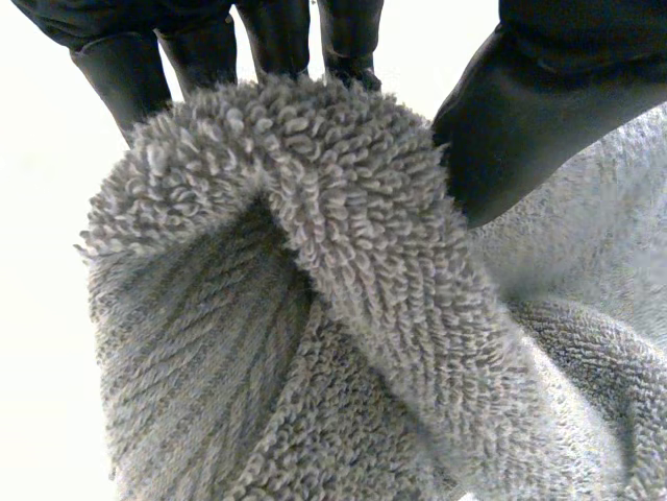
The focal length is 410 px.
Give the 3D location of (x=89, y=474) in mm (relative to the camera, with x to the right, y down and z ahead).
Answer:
(-323, 290, 534)

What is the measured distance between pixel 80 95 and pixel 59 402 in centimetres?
41.7

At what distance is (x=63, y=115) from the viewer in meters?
0.541

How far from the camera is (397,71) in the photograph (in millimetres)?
739

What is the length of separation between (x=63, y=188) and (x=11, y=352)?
22.4 cm

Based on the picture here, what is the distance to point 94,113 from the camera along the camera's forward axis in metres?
0.556

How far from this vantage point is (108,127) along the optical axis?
1.854 ft

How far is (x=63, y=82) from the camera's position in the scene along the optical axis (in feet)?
1.768

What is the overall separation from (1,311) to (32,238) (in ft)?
0.329

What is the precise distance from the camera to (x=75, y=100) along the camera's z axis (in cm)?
54.6

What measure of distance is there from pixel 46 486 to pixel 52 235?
0.338 m

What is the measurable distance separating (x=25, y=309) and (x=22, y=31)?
357 millimetres

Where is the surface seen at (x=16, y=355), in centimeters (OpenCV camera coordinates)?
(-41.6, 13.3, 53.0)

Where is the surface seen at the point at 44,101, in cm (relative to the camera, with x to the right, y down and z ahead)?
(-38.1, -20.0, 53.1)

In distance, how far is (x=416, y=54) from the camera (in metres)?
0.735

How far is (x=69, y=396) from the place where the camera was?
1.824 feet

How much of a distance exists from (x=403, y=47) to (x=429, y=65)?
0.061 m

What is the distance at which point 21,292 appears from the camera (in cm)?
53.0
